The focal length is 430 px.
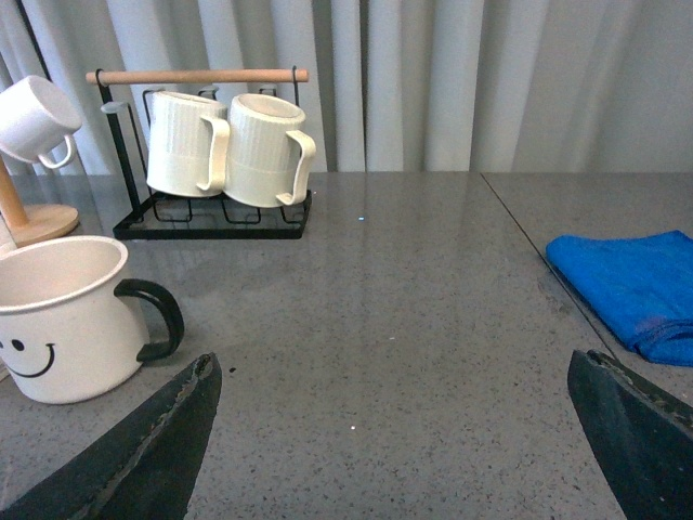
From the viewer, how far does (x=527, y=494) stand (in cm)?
23.6

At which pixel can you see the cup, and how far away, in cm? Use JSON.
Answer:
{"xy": [68, 314], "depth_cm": 25.8}

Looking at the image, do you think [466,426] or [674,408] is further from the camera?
[466,426]

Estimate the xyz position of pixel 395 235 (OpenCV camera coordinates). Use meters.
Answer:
(0.058, -0.035, 0.515)

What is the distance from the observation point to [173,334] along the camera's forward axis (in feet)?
0.981

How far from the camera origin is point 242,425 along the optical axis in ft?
0.914

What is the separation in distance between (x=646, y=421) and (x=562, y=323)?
1.034 feet

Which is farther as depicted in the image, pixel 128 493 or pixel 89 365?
pixel 89 365

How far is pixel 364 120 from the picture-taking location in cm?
70.7

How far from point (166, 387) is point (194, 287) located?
1.156ft

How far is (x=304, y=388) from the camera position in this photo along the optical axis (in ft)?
1.003

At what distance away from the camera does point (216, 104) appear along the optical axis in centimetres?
44.4

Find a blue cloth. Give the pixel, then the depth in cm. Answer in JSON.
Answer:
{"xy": [633, 286], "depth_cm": 37.4}

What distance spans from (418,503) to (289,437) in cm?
8.7

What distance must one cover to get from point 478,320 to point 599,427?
29.1cm

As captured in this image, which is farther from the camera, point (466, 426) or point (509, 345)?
point (509, 345)

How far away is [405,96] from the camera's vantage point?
67.6 centimetres

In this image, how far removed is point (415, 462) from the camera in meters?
0.254

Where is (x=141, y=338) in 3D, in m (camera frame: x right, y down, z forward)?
(-0.151, 0.054, 0.314)
